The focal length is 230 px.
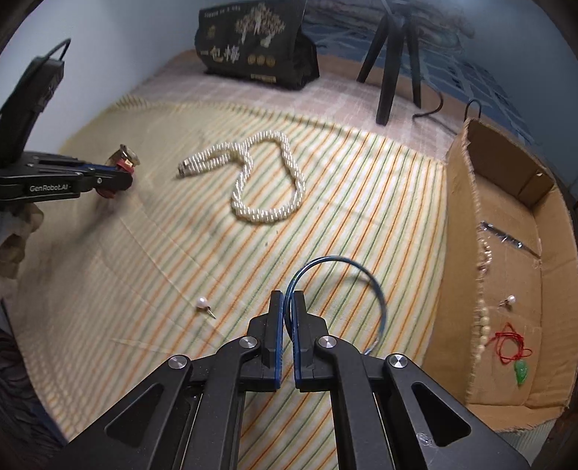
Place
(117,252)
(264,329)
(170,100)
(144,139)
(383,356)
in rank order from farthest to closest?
(170,100), (144,139), (117,252), (383,356), (264,329)

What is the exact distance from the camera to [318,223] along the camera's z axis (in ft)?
0.57

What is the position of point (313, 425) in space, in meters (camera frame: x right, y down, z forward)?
(0.016, 0.120, 0.106)

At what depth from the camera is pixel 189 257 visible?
0.539ft

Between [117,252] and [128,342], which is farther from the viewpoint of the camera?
[117,252]

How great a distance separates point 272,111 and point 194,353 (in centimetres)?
25.8

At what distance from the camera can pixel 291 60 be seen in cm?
24.3

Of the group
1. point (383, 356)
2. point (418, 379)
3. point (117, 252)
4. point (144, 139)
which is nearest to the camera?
point (418, 379)

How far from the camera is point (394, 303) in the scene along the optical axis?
0.460ft

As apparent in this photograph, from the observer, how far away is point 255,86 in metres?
0.29

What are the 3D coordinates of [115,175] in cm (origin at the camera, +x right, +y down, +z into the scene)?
(-15.6, -5.5, 15.7)

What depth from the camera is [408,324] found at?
13.2 cm

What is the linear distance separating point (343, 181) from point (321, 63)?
1.056ft

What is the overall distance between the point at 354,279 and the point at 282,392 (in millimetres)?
90

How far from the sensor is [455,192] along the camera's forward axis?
0.492 feet

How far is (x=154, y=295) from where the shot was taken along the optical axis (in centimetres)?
15.0

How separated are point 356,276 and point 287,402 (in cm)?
9.7

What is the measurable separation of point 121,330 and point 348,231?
20.1 cm

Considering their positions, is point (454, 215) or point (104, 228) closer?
point (454, 215)

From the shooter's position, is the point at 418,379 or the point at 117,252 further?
the point at 117,252

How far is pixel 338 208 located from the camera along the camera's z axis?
0.586 feet

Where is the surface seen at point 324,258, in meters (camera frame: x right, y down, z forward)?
(0.024, 0.016, 0.150)

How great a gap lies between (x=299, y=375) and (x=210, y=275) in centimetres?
11.0
